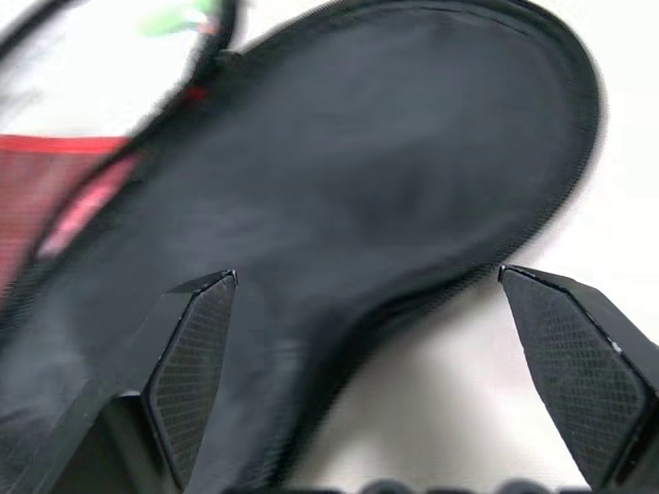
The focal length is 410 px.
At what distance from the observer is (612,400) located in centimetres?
6.4

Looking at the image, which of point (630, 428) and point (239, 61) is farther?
point (239, 61)

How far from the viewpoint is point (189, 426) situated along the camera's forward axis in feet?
0.23

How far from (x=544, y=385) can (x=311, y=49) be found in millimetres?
186

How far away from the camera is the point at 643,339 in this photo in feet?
0.21

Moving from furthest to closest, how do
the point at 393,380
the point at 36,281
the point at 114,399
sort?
the point at 36,281 > the point at 393,380 > the point at 114,399

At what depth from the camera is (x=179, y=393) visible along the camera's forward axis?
6.8 cm

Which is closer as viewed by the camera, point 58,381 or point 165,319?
point 165,319

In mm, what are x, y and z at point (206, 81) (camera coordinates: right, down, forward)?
(-60, -83, 202)

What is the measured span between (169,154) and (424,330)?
0.14 meters

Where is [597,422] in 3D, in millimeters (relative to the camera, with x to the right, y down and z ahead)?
(46, 30, 67)

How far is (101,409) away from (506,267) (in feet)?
0.30

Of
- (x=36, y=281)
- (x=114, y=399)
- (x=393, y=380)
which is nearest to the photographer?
(x=114, y=399)

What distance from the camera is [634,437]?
60 millimetres

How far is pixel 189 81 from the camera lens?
201 millimetres

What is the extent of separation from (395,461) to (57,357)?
0.421ft

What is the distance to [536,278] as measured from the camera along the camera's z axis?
8.8 cm

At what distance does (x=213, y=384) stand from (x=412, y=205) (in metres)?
0.09

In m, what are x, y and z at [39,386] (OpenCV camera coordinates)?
(-0.105, 0.051, 0.146)

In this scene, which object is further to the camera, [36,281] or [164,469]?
[36,281]

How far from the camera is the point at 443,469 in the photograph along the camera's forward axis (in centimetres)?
10.8

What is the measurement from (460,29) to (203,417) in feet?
0.65

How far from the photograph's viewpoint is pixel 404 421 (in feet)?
0.38
